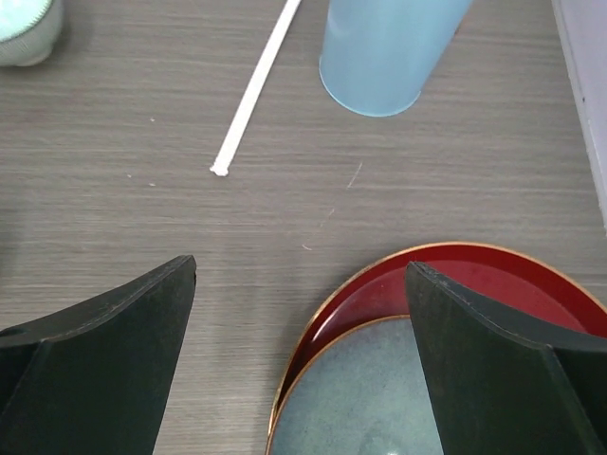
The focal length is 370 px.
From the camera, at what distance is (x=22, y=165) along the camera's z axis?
0.314m

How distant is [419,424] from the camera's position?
27.0 centimetres

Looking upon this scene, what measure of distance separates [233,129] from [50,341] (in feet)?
0.957

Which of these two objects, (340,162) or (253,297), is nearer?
(253,297)

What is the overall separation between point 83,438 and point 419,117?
35.8 cm

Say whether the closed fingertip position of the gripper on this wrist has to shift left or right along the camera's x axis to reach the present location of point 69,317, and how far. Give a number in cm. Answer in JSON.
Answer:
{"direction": "left", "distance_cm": 5.4}

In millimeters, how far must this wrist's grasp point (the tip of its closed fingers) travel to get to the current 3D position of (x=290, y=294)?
156

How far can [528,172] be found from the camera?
1.157ft

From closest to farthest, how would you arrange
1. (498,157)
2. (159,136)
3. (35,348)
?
(35,348), (159,136), (498,157)

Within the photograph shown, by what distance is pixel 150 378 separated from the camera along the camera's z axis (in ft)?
0.360

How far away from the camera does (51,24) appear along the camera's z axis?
307 mm

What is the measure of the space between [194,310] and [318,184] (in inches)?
5.83

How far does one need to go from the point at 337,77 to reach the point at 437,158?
12.0 cm

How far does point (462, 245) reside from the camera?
0.969 ft

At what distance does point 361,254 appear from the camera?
12.43 inches

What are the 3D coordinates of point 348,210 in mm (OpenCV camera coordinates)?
(38, -14, 326)

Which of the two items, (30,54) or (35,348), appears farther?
(30,54)

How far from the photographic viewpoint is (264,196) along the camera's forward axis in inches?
12.75

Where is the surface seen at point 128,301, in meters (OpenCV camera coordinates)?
(-0.047, 0.020, 0.099)

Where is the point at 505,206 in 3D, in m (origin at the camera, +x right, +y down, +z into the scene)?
(0.185, -0.019, 0.340)

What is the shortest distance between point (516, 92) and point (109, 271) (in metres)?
0.421

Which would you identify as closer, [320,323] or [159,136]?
[320,323]

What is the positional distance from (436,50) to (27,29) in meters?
0.326

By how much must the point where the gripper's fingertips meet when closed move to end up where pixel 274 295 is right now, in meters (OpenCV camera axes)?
(-0.022, 0.037, 0.150)

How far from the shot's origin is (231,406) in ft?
0.897

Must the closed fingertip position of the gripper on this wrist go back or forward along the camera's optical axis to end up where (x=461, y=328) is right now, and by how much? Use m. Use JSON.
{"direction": "back", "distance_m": 0.052}

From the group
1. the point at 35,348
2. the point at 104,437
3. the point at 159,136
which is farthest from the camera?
the point at 159,136
